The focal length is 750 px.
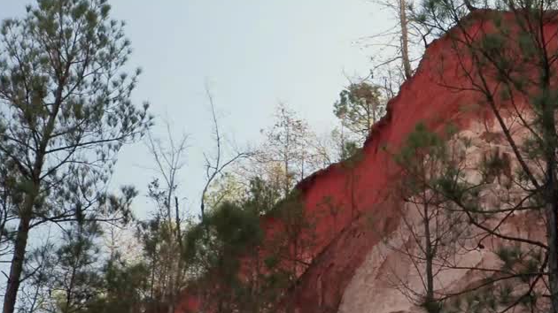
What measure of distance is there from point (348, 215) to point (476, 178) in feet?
17.6

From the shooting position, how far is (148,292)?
49.1 feet

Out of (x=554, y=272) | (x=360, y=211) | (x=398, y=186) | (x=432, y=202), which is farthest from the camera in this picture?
(x=360, y=211)

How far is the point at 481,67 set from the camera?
8.61 m

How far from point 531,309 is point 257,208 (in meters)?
8.35

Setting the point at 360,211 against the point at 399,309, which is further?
the point at 360,211

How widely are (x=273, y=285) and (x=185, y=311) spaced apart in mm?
1720

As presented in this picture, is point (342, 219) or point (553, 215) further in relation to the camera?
point (342, 219)

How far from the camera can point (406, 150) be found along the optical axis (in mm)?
11023

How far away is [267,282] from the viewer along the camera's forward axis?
14.9m

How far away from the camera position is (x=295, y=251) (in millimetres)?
16735

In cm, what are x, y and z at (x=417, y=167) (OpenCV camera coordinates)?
(206, 17, 1104)

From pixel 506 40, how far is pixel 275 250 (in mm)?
8702

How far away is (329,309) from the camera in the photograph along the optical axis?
17240 millimetres

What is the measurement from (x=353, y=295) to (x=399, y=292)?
110 cm

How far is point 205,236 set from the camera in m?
14.1

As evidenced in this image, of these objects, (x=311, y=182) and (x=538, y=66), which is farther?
(x=311, y=182)

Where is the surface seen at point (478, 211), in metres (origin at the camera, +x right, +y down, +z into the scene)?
(2.09, 0.58, 7.72)

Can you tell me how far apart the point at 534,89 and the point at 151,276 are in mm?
8586

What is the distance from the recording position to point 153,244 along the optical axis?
15267 millimetres

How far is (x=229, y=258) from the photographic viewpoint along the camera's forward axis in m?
14.0

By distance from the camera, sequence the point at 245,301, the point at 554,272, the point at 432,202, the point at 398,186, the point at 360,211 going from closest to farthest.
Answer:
1. the point at 554,272
2. the point at 432,202
3. the point at 398,186
4. the point at 245,301
5. the point at 360,211

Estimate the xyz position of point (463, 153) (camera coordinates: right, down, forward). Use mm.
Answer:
(2784, -46, 11122)
